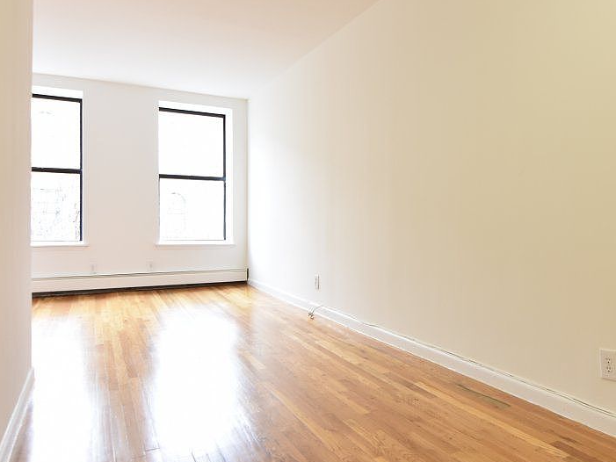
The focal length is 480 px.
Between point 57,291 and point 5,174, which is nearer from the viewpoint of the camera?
point 5,174

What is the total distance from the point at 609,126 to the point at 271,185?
4.52 m

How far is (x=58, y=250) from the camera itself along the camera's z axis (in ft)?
20.9

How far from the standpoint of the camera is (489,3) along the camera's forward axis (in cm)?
255

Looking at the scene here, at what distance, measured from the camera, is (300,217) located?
5.17 meters

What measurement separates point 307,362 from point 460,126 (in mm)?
1783

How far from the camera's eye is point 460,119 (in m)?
2.77

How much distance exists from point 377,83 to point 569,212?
2.01 m

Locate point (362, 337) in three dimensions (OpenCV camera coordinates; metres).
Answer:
(0.45, 0.84, 3.73)

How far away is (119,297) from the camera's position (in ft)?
20.3

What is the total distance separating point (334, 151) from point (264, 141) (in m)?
2.15

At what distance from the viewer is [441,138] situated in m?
2.93

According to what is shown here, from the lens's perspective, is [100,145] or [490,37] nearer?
[490,37]

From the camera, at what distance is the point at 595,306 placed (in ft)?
6.32

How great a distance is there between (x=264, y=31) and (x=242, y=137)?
2.77 metres

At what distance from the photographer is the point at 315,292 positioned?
4.78m

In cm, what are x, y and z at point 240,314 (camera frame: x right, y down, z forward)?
(-62, 83, 484)

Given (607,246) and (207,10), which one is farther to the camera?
(207,10)

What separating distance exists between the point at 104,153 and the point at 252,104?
6.51 feet

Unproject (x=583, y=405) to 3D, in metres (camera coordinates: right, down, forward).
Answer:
(1.24, 0.79, 1.96)

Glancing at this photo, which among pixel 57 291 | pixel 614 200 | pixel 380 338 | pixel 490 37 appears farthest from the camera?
pixel 57 291

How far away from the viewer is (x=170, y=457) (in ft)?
6.35

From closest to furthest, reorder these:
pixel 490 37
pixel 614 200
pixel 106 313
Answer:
pixel 614 200
pixel 490 37
pixel 106 313
